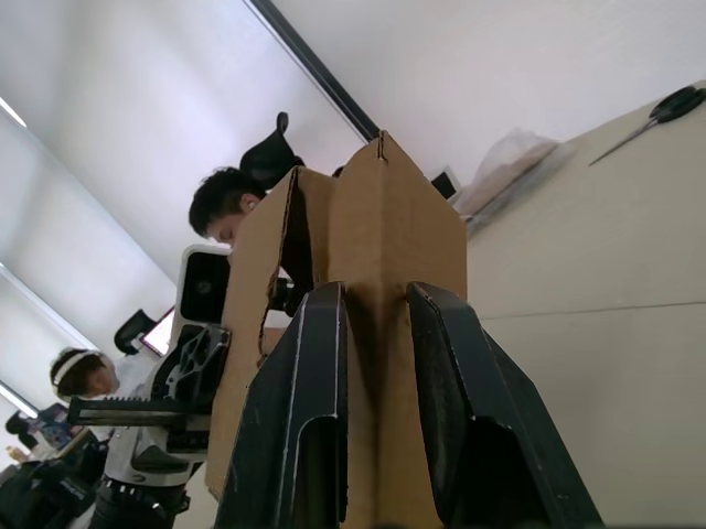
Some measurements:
### Checking: how far is point [429, 306] from my camera right now? Roughly is fine. Reply in plain English.
Looks like 8 cm.

### ok so point [498, 220] and point [274, 51], which one is further away from the camera in this shot
Reply in plain English.
Point [274, 51] is further away.

### Quick one: how much further out is point [142, 506] than point [363, 241]? Roughly is fine. Reply in plain English.
17 cm, approximately.

### Depth reading at point [504, 169]? Roughly is fine. Reply in plain English.
Somewhere near 64 cm.

### Distance of point [611, 121] from the lens? Roughly is fine. Reply in plain English.
Roughly 59 cm from the viewpoint.

### Taking depth into account, what's the distance between point [274, 51] and point [363, 241]? Roughly is fine. Reply in plain English.
That's roughly 107 cm.

